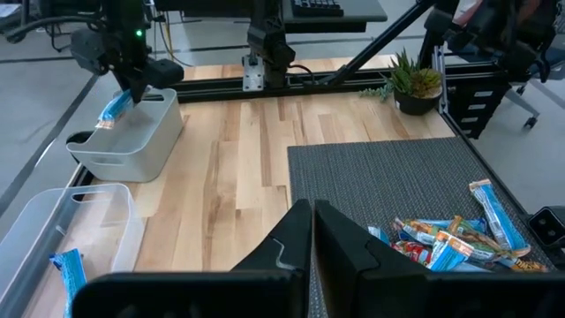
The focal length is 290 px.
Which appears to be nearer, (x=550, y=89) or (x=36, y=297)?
(x=36, y=297)

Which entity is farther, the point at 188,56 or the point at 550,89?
the point at 188,56

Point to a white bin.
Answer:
(141, 141)

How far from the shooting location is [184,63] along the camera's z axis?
2580 millimetres

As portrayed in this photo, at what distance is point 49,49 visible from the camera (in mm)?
2811

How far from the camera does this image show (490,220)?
0.432 metres

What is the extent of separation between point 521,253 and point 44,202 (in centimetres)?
69.1

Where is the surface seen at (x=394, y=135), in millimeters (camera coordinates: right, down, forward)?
(227, -54, 593)

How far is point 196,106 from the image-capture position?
2.231 ft

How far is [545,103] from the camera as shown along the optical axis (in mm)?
2002

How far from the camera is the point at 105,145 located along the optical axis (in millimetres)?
562

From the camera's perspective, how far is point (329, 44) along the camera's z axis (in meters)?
2.626

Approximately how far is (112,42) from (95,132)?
208 millimetres

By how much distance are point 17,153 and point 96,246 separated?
6.559 feet

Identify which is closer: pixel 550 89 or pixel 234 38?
pixel 550 89

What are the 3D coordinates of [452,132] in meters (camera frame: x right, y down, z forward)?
(0.353, -0.063, 0.598)

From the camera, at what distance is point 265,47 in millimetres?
605

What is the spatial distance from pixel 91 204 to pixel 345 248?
547mm
